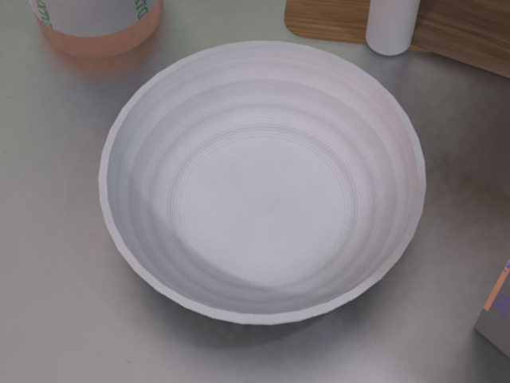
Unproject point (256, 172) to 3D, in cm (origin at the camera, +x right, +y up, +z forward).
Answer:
(0.0, 0.8, 38.0)

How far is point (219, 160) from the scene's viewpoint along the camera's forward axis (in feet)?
1.26

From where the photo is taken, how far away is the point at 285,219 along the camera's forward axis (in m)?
0.37

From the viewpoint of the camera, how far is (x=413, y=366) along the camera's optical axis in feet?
1.12

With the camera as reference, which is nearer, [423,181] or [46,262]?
[423,181]

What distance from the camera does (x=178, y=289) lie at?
0.34 metres

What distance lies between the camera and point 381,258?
340mm

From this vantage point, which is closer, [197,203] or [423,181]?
[423,181]

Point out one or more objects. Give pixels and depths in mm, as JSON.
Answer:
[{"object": "bowl", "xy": [262, 182], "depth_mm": 378}]

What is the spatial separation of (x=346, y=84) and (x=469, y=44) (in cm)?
7.1

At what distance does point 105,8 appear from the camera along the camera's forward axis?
38.9cm

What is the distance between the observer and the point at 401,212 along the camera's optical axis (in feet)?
1.14

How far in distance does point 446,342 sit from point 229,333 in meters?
0.08

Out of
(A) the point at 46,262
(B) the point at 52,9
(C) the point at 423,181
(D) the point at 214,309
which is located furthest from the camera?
(B) the point at 52,9

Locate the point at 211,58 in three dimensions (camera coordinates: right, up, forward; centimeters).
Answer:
(-1.8, 5.4, 37.6)

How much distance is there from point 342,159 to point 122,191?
0.300 feet

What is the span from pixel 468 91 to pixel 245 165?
10.6 cm

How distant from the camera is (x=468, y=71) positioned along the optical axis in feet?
1.34
